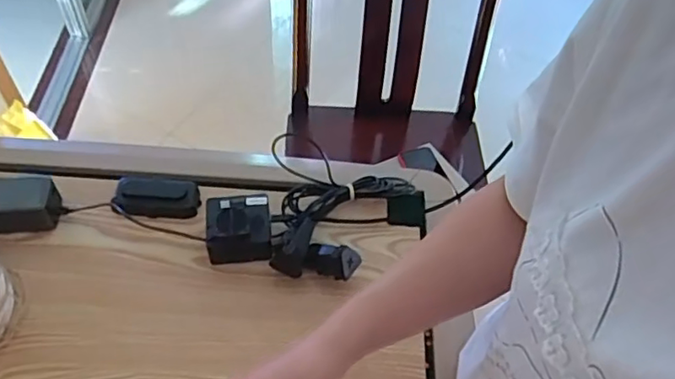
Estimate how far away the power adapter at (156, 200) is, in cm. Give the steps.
Edge pixels: (111, 199), (201, 202)
True size ≈ 11.7 cm
Size in the image = √((201 - 111)² + (202 - 199)²) = 90 px
Focal length ≈ 590 px
Depth = focal length × true size / size in the image = 590 × 11.7 / 90 = 76.7 cm
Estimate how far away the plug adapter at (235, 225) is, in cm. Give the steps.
Edge pixels: (240, 195), (240, 262)
True size ≈ 8.3 cm
Size in the image = 262 - 195 = 67 px
Depth = focal length × true size / size in the image = 590 × 8.3 / 67 = 73.1 cm
